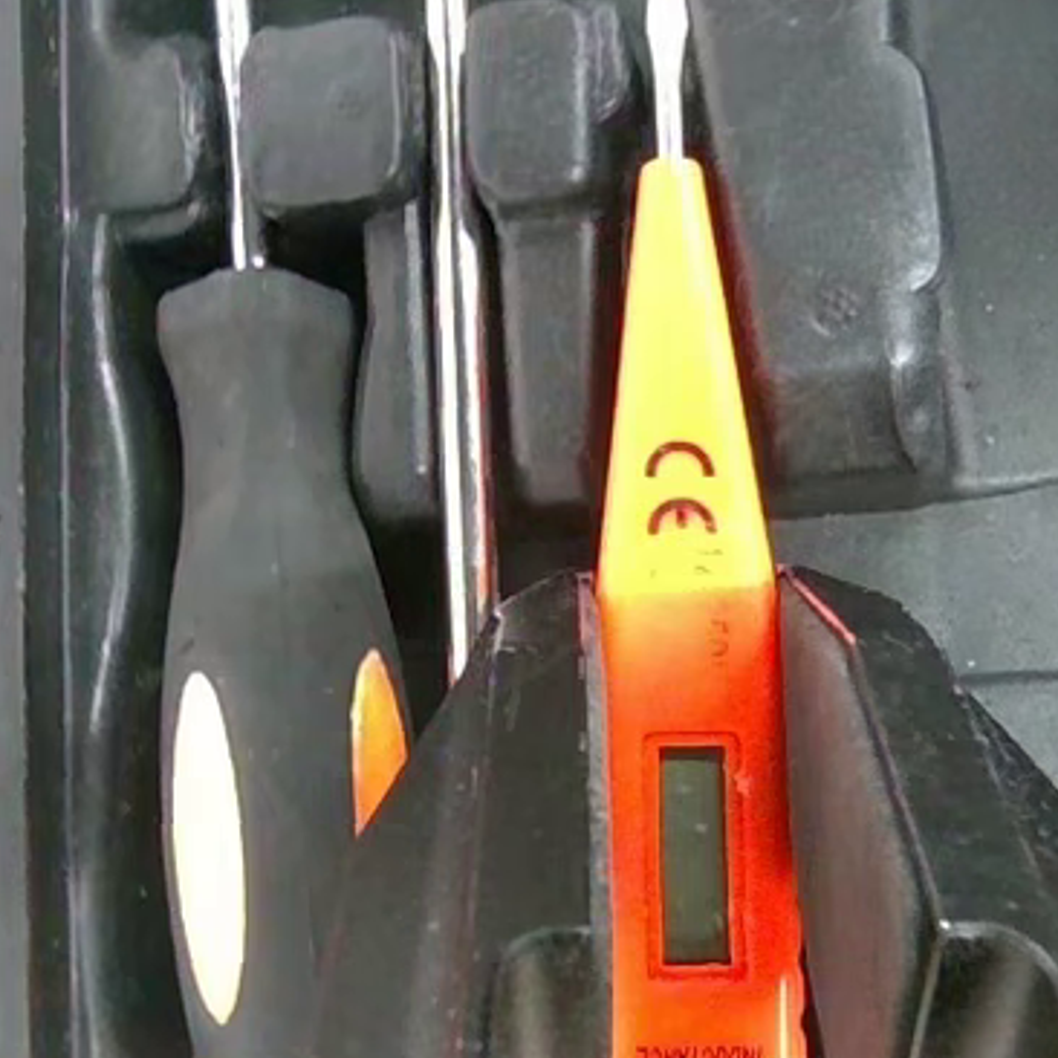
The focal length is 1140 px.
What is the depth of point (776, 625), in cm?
9.6
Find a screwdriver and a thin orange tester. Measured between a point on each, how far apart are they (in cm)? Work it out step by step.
Screwdriver: pixel (258, 753), depth ≈ 10.3 cm
Thin orange tester: pixel (683, 724), depth ≈ 9.4 cm
Offset across the image ≈ 3.8 cm
Depth offset = 10.3 − 9.4 = 0.9 cm
Total distance = √(offset across the image² + depth offset²) = √(3.8² + 0.9²) = 3.9 cm
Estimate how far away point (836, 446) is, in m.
0.101
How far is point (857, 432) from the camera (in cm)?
10.1
